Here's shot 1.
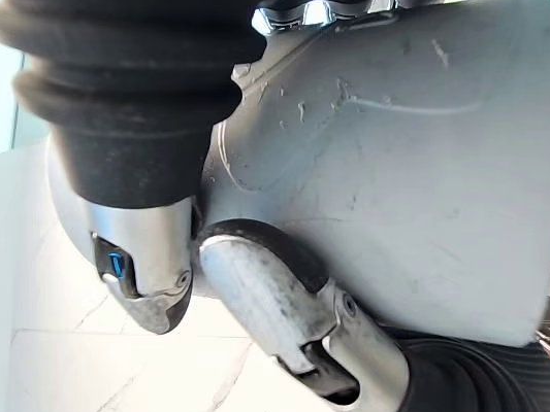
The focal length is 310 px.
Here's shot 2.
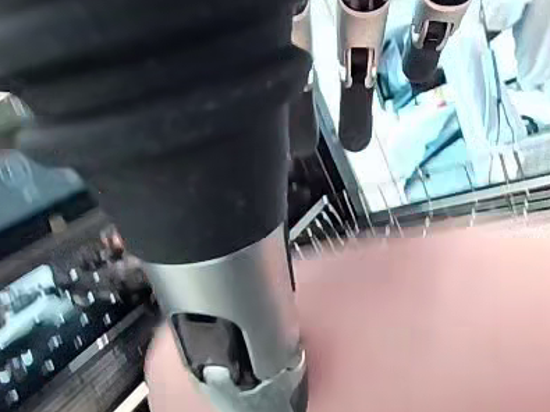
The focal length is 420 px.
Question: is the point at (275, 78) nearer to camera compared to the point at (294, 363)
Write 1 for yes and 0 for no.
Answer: 1

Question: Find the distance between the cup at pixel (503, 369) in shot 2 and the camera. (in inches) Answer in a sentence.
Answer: It's 3.9 inches away.

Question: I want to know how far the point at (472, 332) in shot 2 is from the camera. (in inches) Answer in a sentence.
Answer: The point at (472, 332) in shot 2 sits about 4.1 inches away.

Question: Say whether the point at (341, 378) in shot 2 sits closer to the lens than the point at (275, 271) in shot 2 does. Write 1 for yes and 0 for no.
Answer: 0

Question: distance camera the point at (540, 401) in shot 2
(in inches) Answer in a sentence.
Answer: Its depth is about 3.7 inches.

